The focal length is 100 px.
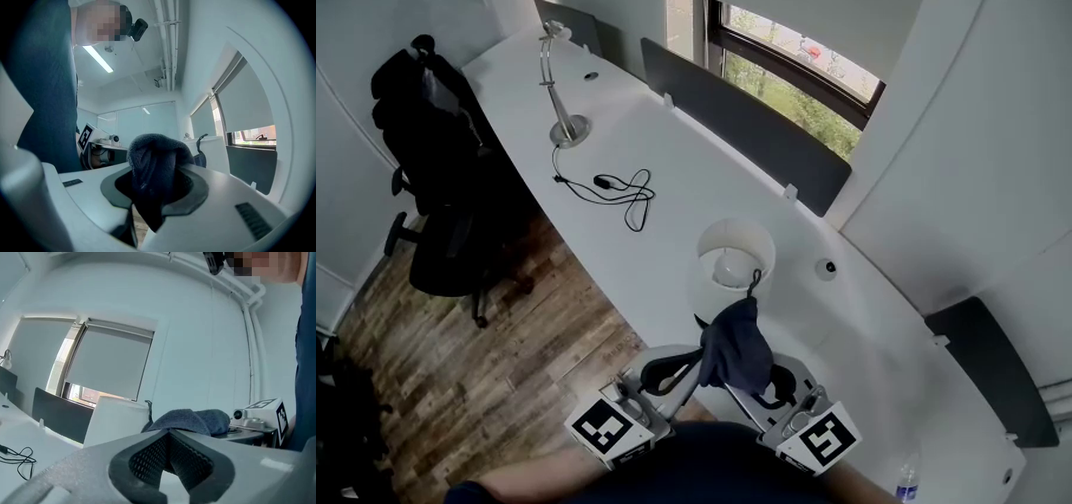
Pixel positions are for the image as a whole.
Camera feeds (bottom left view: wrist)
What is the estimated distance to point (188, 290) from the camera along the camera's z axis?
0.982 m

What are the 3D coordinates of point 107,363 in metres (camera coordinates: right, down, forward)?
(-0.458, -0.127, 0.904)

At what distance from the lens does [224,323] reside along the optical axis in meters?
0.958

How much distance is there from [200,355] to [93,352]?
980 millimetres

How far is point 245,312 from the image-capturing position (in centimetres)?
104.5

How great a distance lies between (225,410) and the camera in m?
0.767

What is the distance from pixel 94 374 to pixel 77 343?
412 mm

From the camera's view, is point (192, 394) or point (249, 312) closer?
point (192, 394)

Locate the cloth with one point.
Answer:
(190, 419)

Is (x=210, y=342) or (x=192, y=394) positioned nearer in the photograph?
(x=192, y=394)

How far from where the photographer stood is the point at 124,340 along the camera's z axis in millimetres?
960

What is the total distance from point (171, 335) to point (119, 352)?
490 millimetres

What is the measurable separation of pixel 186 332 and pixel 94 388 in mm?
947

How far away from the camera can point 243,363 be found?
896 millimetres

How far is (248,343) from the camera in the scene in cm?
97.6

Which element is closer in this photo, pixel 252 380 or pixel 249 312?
pixel 252 380

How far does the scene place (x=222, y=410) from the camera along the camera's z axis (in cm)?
76.3

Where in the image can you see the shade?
(115,420)

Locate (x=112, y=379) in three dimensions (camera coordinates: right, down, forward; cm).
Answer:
(-39.4, 0.9, 88.5)
